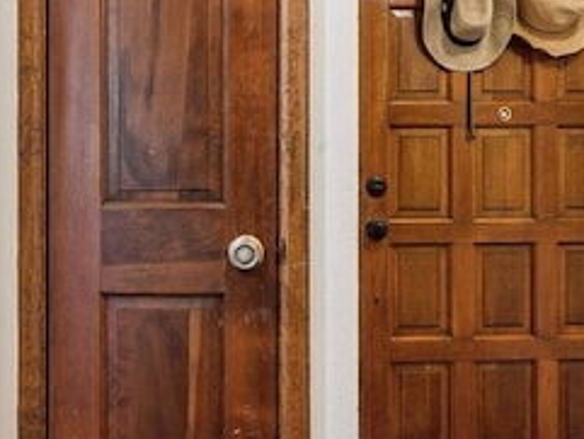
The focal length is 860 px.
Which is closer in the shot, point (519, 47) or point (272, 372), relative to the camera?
point (272, 372)

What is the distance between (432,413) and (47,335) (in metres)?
1.46

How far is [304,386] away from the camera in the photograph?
1711 mm

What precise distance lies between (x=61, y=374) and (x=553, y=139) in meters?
1.76

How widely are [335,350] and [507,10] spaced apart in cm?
142

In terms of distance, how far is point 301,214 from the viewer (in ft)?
5.59

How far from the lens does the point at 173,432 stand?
1.74m

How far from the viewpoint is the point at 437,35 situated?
2671 mm

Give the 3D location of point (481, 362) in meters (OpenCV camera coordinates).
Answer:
(0.60, 0.46, 2.78)

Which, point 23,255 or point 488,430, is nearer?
point 23,255

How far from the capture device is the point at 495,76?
274 centimetres

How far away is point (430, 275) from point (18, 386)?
1.46m

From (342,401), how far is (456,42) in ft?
4.50

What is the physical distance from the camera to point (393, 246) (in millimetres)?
2740

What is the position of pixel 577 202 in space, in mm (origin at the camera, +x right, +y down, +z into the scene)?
(919, -56, 2782)

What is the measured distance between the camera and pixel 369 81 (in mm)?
2696

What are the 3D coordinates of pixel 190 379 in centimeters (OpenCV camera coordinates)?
(-21, 32, 174)

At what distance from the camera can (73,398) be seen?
172cm

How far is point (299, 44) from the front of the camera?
169 cm

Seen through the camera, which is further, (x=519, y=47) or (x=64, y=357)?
(x=519, y=47)

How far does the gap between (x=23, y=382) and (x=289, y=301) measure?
0.55 meters
